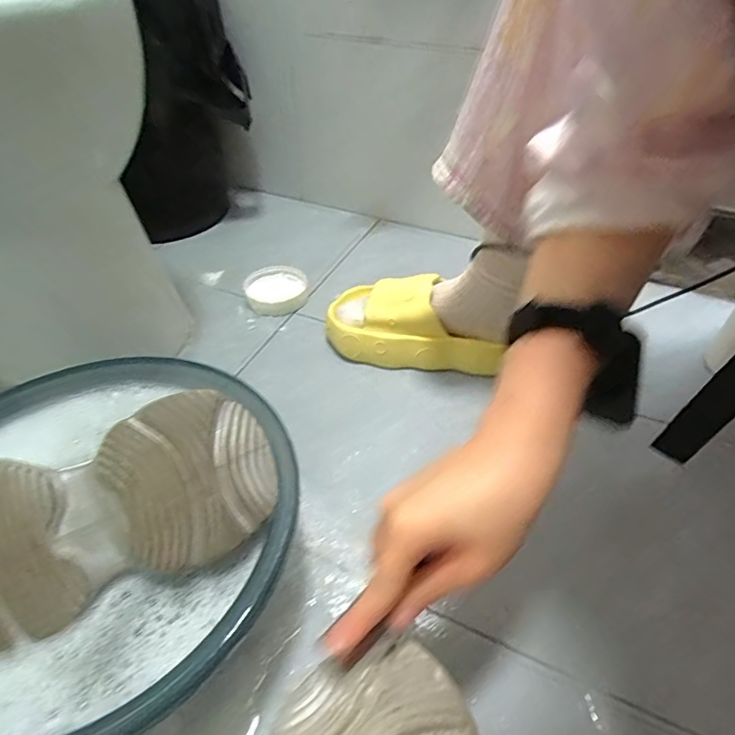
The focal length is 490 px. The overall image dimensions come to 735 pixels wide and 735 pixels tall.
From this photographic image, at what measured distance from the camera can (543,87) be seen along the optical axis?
0.37m

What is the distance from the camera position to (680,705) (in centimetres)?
36.7

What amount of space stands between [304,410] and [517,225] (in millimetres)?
308

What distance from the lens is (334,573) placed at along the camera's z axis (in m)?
0.44

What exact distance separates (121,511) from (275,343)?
1.186ft

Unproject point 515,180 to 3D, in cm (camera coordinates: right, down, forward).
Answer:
(12.8, -16.2, 42.7)

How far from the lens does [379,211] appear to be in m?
0.84

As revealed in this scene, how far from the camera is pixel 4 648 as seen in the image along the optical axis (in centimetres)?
30.4

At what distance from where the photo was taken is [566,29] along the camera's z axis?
33.9 cm

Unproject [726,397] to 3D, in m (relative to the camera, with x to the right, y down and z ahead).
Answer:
(0.291, 0.024, 0.400)

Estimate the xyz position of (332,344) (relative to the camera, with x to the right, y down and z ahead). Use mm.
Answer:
(-45, -29, 628)

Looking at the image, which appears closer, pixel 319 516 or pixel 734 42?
pixel 734 42

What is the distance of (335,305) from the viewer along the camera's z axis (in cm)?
64.4

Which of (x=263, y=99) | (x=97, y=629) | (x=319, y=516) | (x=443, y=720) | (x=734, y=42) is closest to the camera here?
(x=734, y=42)

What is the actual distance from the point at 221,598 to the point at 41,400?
260 millimetres

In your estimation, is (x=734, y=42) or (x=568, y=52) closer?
(x=734, y=42)

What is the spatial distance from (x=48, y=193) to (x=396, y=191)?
488 mm

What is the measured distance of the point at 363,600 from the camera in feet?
0.94

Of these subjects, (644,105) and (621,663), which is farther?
(621,663)

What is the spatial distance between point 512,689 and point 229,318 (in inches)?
21.58

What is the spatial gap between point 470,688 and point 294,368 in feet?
1.30

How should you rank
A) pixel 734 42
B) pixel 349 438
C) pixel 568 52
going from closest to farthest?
1. pixel 734 42
2. pixel 568 52
3. pixel 349 438

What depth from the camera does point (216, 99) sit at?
84.5 cm
